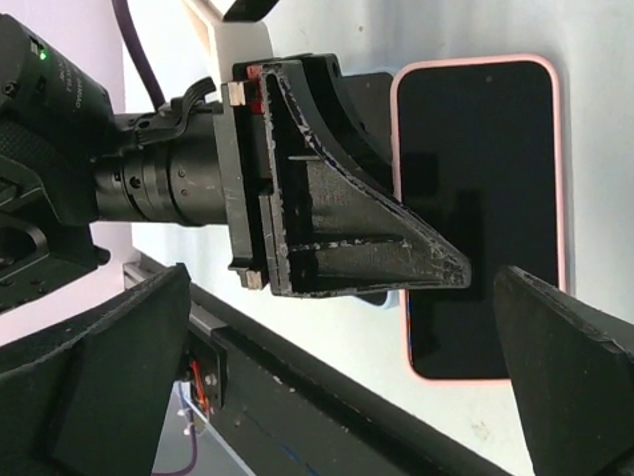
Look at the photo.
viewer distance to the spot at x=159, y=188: 25 cm
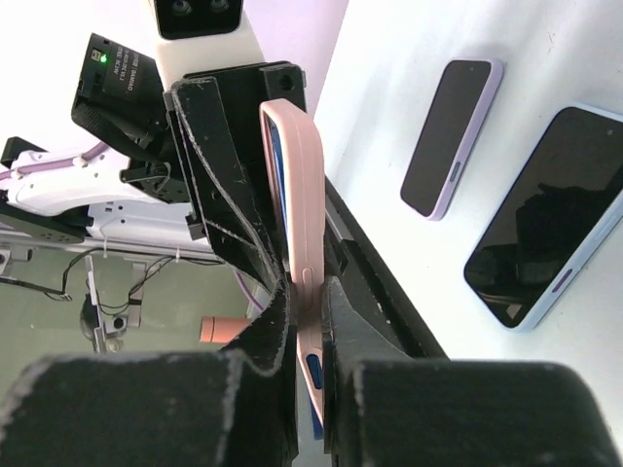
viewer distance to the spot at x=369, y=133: 54 cm
